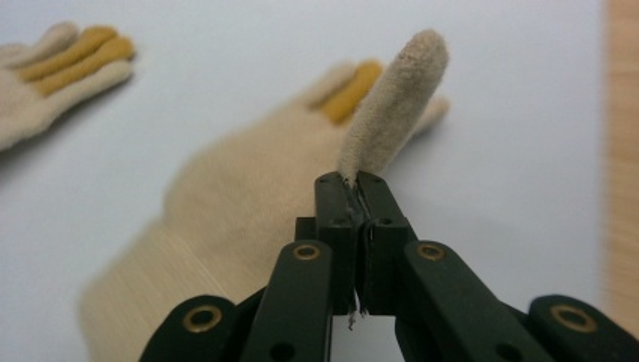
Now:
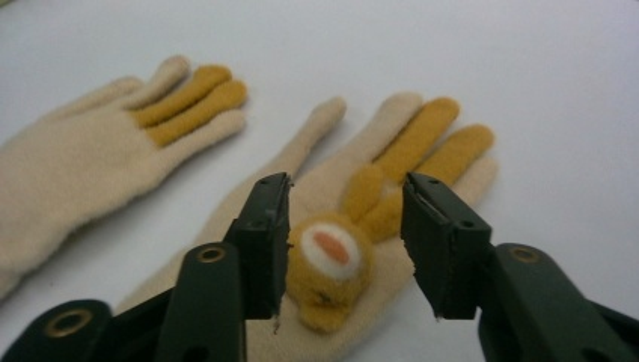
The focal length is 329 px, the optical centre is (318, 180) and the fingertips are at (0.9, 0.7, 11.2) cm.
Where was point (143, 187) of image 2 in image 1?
[29, 131]
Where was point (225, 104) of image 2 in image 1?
[111, 57]
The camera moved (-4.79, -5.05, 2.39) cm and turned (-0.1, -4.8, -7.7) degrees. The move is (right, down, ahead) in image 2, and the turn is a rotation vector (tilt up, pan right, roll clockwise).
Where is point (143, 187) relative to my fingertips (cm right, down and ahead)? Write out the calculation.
In image 1: (29, 131)
Lens distortion: small
Corrected for the turn = (29, 131) rotated by (0.1, 4.8, 7.7) degrees = (83, 100)
Parallax in y = 100 - 187 = -87 px
Pixels from centre = 100 - 180 = -80 px
Depth = (focal length · move down - pixels from centre · move ahead) / parallax = (329 · (-5.05) - (-80) · 2.39) / (-87) = (-1661.45 - (-191.2)) / (-87) = -1470.25 / (-87) = 16.9 cm
Right of the camera = (x - centre x) · depth / focal length = (143 - 318) · 16.9 / 329 = -9.0 cm
Down from the camera = (y - centre y) · depth / focal length = (187 - 180) · 16.9 / 329 = 0.4 cm
From the fingertips = (right, down, depth) - fingertips = (-9.0, 0.4, 16.9) - (0.9, 0.7, 11.2) = (-9.9, -0.3, 5.7) cm
If I closed now, would that point be between the fingertips? no
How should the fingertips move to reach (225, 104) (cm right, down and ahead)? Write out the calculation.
In image 1: (111, 57)
Lens distortion: small
Corrected for the turn = (111, 57) rotated by (0.1, 4.8, 7.7) degrees = (165, 38)
Parallax in y = 38 - 104 = -66 px
Pixels from centre = 38 - 180 = -142 px
Depth = (focal length · move down - pixels from centre · move ahead) / parallax = (329 · (-5.05) - (-142) · 2.39) / (-66) = (-1661.45 - (-339.38)) / (-66) = -1322.07 / (-66) = 20.0 cm
Right of the camera = (x - centre x) · depth / focal length = (225 - 318) · 20.0 / 329 = -5.7 cm
Down from the camera = (y - centre y) · depth / focal length = (104 - 180) · 20.0 / 329 = -4.6 cm
From the fingertips = (right, down, depth) - fingertips = (-5.7, -4.6, 20.0) - (0.9, 0.7, 11.2) = (-6.6, -5.3, 8.8) cm
If I closed now, would that point be between the fingertips? no
